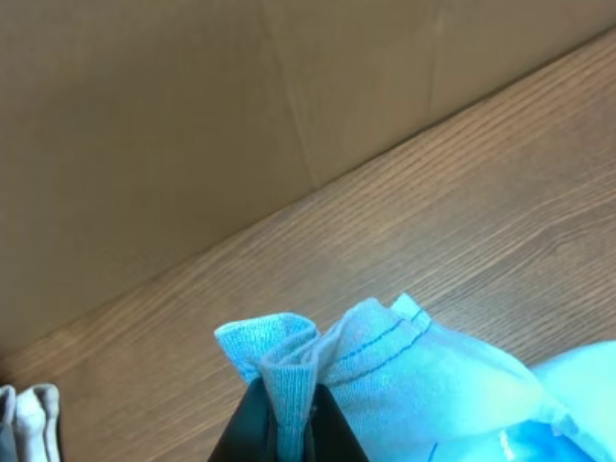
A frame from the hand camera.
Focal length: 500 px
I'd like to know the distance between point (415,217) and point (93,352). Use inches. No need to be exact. 14 in
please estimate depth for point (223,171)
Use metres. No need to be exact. 0.41 m
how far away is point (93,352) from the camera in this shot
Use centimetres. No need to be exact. 49 cm
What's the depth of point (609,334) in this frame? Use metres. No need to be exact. 0.42 m
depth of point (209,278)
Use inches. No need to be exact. 20 in
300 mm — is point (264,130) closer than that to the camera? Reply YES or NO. NO
